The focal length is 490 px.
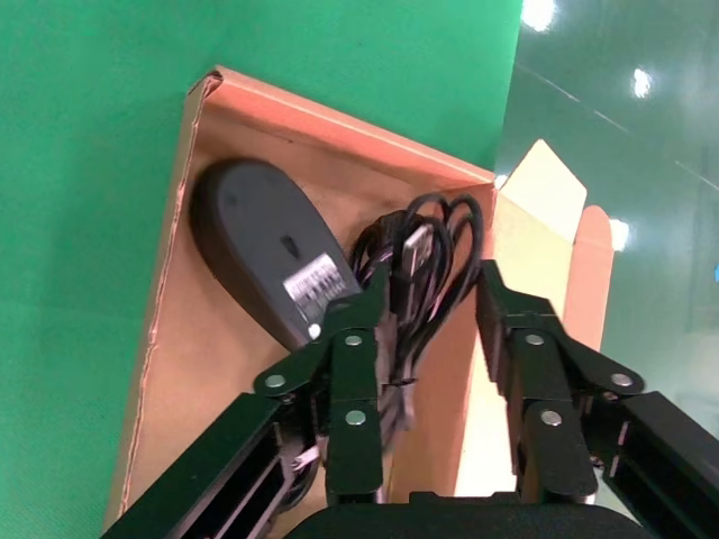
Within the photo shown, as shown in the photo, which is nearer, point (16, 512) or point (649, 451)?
point (649, 451)

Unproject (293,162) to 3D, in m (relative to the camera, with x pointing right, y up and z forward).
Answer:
(-0.035, 0.059, 0.276)

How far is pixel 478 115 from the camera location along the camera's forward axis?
35.3 centimetres

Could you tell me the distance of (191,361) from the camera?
0.250 m

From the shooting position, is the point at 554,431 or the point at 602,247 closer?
the point at 554,431

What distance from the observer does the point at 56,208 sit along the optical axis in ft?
0.730

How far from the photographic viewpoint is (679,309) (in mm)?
1547

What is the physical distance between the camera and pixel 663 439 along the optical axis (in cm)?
8.3

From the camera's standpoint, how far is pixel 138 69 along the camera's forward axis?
23.6cm

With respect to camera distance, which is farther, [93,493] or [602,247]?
[602,247]

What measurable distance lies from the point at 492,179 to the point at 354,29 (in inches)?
4.85

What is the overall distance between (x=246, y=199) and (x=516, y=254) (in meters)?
0.223

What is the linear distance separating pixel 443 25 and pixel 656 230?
1406mm

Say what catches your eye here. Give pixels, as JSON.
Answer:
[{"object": "power cord", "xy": [421, 270]}]

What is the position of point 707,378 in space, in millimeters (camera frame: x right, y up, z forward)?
(1283, -405, 1676)

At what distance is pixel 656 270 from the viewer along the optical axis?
56.96 inches

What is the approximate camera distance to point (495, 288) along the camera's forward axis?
5.44 inches

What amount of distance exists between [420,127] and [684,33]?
5.558 feet
